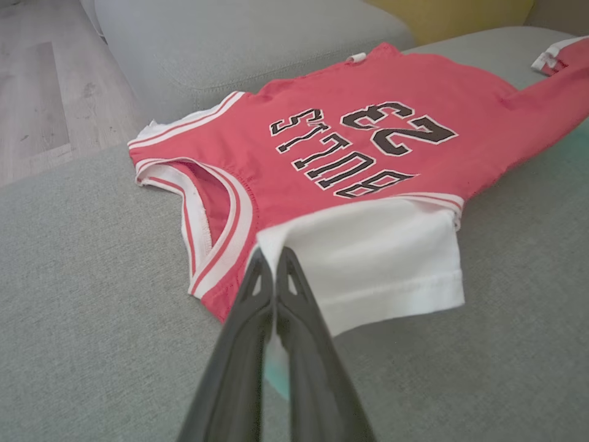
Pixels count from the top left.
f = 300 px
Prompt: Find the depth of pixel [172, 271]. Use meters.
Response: It's roughly 0.211 m from the lens.

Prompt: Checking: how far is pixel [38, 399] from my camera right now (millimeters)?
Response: I'd say 158 mm.

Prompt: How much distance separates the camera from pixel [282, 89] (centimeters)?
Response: Its depth is about 38.5 cm.

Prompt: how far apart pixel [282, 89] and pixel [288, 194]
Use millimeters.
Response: Around 196 mm.

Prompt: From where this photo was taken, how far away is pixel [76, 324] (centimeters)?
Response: Close to 18.7 cm.

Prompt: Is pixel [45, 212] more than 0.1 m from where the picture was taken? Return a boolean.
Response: True

